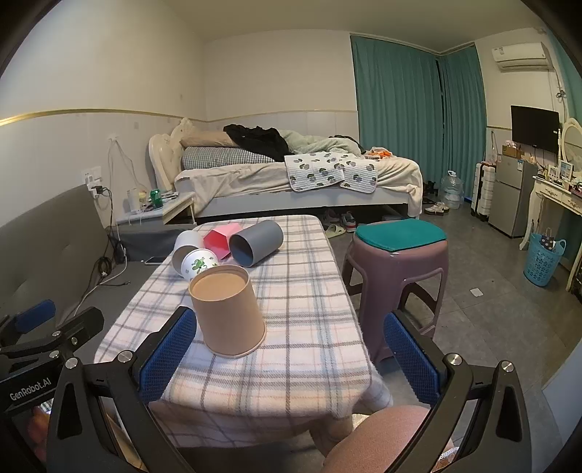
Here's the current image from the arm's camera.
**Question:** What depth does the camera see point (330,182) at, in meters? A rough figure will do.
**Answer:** approximately 1.55 meters

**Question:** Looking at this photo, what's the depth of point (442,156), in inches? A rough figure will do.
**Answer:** approximately 114 inches

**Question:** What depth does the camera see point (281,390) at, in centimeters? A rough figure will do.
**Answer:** approximately 20 centimeters

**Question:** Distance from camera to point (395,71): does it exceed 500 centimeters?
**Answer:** no

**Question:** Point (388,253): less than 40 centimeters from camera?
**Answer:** no

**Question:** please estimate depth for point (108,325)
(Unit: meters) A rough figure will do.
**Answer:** approximately 0.52 meters

